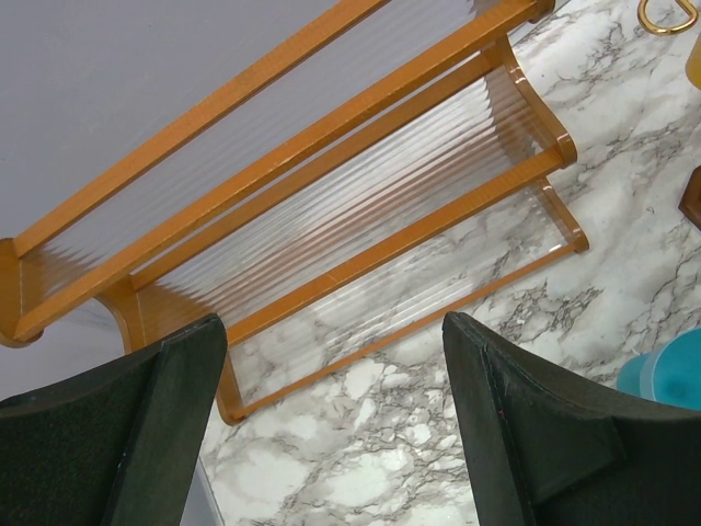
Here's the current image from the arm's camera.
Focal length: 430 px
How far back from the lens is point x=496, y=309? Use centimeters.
50.2cm.

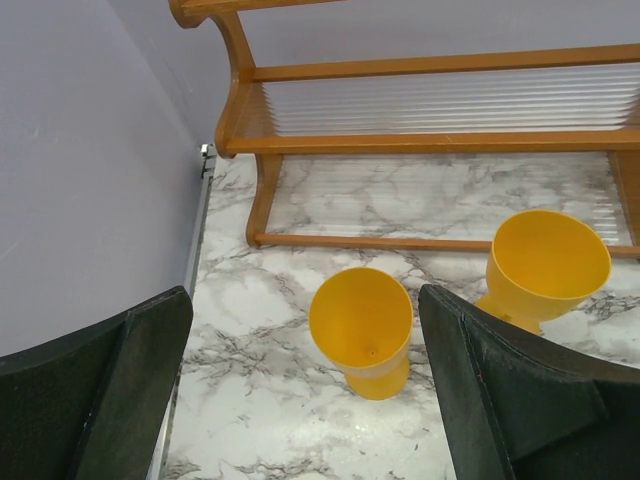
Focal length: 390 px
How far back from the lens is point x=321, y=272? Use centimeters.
52.0cm.

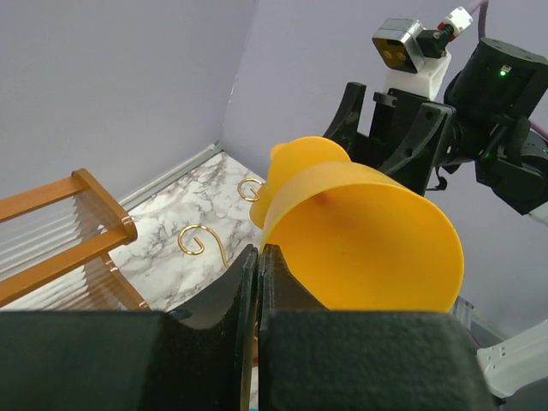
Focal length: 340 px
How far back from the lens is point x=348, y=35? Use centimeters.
68.2cm.

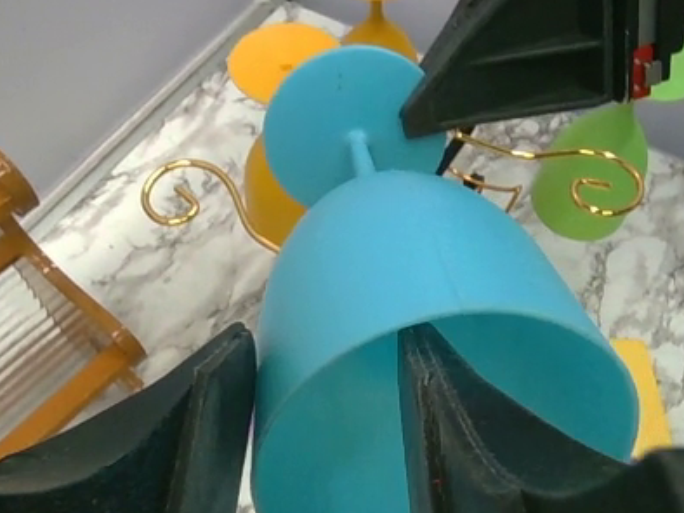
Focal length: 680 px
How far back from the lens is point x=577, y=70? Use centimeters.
26.3cm.

